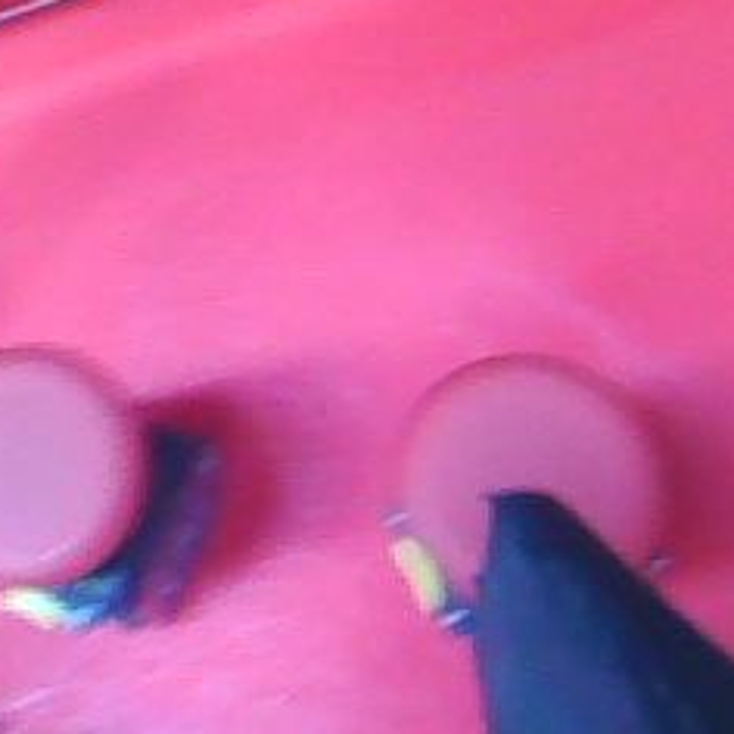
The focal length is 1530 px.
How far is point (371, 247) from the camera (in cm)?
31.3
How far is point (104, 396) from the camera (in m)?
0.233
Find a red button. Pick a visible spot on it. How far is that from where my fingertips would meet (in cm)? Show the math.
Where the fingertips would meet: at (230, 620), depth: about 11.7 cm
Red button: at (26, 471), depth: about 23.0 cm
Forward = object depth - fingertip depth = 23.0 - 11.7 = 11.3 cm
Right of the fingertips: about -2.8 cm
Down from the fingertips: about 0.9 cm
Straight-line distance = sqrt(forward^2 + right^2 + down^2) = sqrt(11.3^2 + (-2.8)^2 + 0.9^2) = 11.7 cm
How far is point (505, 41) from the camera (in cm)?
32.1
